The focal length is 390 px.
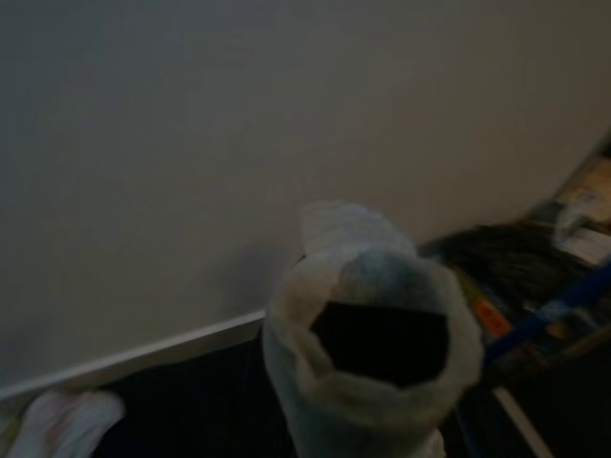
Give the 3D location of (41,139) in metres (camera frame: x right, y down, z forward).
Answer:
(-0.244, -0.082, 0.351)

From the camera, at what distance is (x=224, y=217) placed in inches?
20.56

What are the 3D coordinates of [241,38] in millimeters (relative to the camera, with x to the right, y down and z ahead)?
(-63, -176, 356)

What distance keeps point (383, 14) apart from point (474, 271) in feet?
1.877

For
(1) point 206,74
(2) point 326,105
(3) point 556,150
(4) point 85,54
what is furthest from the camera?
(3) point 556,150

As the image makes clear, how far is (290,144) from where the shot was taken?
18.67 inches

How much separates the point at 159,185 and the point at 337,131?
0.223 meters

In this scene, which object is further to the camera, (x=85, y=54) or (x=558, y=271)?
(x=558, y=271)

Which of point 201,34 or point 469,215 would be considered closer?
point 201,34

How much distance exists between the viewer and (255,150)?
45.9 cm

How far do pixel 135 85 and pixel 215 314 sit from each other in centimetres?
45.8

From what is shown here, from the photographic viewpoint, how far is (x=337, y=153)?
1.694 feet

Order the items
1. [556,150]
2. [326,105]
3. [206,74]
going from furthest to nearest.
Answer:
1. [556,150]
2. [326,105]
3. [206,74]

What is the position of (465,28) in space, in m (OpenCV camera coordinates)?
(0.181, -0.233, 0.446)

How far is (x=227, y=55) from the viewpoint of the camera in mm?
363

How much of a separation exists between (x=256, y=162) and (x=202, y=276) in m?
0.223

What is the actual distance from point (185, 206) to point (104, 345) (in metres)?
0.332

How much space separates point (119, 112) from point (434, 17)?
0.342 m

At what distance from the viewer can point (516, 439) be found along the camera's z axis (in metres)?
0.759

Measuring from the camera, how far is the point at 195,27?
1.092 feet

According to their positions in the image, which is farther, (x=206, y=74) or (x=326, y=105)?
(x=326, y=105)

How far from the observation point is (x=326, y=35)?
38.7cm

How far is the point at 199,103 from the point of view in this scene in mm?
387
